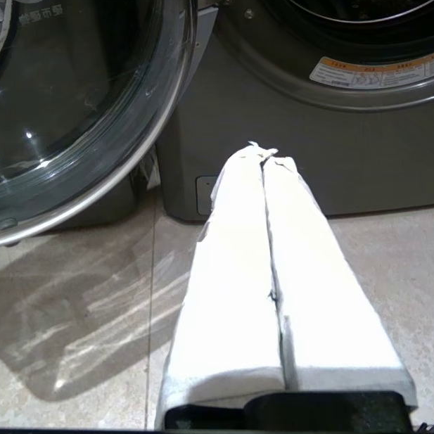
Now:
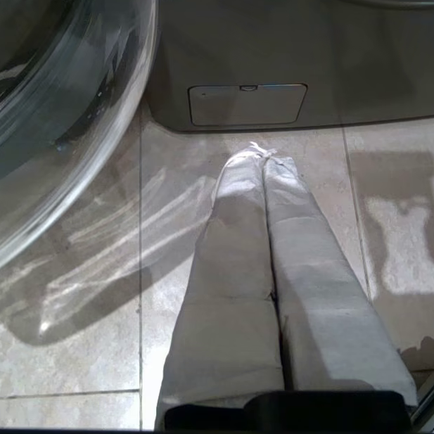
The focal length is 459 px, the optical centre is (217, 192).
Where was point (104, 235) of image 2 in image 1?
[119, 305]
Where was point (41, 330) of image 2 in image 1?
[56, 387]
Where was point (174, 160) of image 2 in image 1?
[181, 245]
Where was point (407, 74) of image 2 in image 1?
[366, 168]
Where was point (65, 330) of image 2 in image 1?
[77, 388]
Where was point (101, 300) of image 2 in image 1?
[113, 361]
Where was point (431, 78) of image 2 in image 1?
[386, 172]
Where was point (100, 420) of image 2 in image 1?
out of view
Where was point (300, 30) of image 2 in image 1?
[279, 128]
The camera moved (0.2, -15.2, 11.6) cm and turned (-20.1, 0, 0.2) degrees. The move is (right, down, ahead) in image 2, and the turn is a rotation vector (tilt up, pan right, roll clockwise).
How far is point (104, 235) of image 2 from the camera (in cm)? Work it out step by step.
Match in image 1: (119, 305)
Lens distortion: small
With the camera's turn undone = (119, 305) rotated by (20.1, 0, -0.2) degrees = (121, 142)
Disparity in y = 142 - 235 = -93 px
Pixels from centre = 142 - 192 = -50 px
Depth = (focal length × move down - pixels from centre × move ahead) / disparity = (459 × (-15.2) - (-50) × 11.6) / (-93) = (-6976.8 - (-580)) / (-93) = -6396.8 / (-93) = 68.8 cm
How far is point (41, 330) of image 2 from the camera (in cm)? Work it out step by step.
Match in image 1: (56, 387)
Lens distortion: small
With the camera's turn undone = (56, 387) rotated by (20.1, 0, -0.2) degrees = (69, 216)
Disparity in y = 216 - 330 = -114 px
Pixels from centre = 216 - 192 = 24 px
Depth = (focal length × move down - pixels from centre × move ahead) / disparity = (459 × (-15.2) - 24 × 11.6) / (-114) = (-6976.8 - 278.4) / (-114) = -7255.2 / (-114) = 63.6 cm
